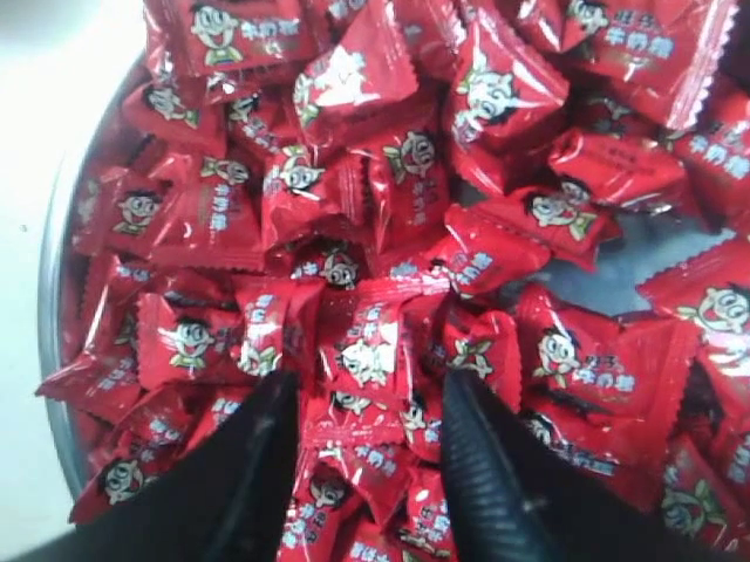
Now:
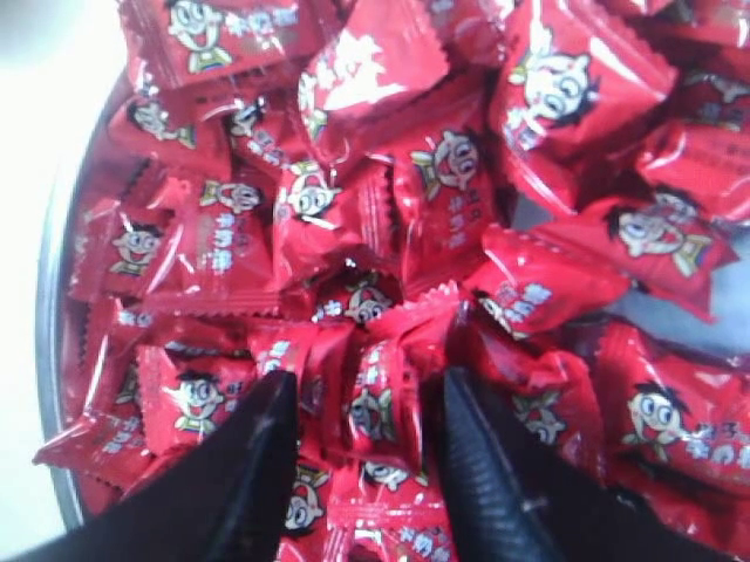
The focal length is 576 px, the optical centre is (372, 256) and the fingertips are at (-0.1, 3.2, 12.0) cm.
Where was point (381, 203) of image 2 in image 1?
[357, 182]
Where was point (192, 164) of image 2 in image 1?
[193, 142]
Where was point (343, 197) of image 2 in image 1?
[327, 175]
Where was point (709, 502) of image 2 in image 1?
[594, 418]
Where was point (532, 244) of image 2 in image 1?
[482, 221]
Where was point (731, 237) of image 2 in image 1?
[611, 214]
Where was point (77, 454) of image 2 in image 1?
[73, 390]
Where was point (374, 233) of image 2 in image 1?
[351, 206]
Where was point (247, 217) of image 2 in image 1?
[240, 188]
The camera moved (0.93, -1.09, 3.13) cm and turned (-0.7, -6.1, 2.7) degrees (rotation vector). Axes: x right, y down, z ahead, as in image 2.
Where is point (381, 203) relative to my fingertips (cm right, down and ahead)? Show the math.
Same point in image 1: (357, 182)
Lens distortion: small
Without the rotation = (357, 182) rotated by (0.7, 6.1, -2.7) degrees = (415, 174)
Shift in x = 415 - 381 = 34 px
Pixels from centre = 415 - 372 = 43 px
Depth = (focal length * move right - pixels from centre * move ahead) / shift = (576 * 0.93 - 43 * 3.13) / 34 = (535.68 - 134.59) / 34 = 401.09 / 34 = 11.8 cm
Right of the camera = (x - centre x) * depth / focal length = (381 - 372) * 11.8 / 576 = 0.2 cm
Down from the camera = (y - centre y) * depth / focal length = (203 - 256) * 11.8 / 576 = -1.1 cm
From the fingertips = (right, down, depth) - fingertips = (0.2, -1.1, 11.8) - (-0.1, 3.2, 12.0) = (0.3, -4.3, -0.2) cm
Between the fingers? no
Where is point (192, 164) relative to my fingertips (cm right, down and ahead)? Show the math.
Same point in image 1: (193, 142)
Lens distortion: small
Without the rotation = (193, 142) rotated by (0.7, 6.1, -2.7) degrees = (253, 145)
Shift in x = 253 - 192 = 61 px
Pixels from centre = 253 - 372 = -119 px
Depth = (focal length * move right - pixels from centre * move ahead) / shift = (576 * 0.93 - (-119) * 3.13) / 61 = (535.68 - (-372.47)) / 61 = 908.15 / 61 = 14.9 cm
Right of the camera = (x - centre x) * depth / focal length = (192 - 372) * 14.9 / 576 = -4.7 cm
Down from the camera = (y - centre y) * depth / focal length = (164 - 256) * 14.9 / 576 = -2.4 cm
From the fingertips = (right, down, depth) - fingertips = (-4.7, -2.4, 14.9) - (-0.1, 3.2, 12.0) = (-4.6, -5.6, 2.9) cm
Between the fingers? no
